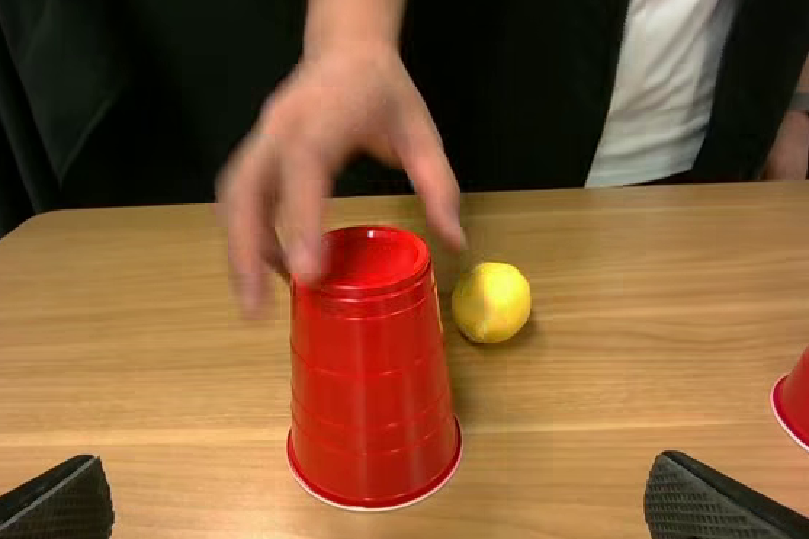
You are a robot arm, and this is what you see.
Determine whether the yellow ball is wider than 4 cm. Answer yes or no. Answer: Yes.
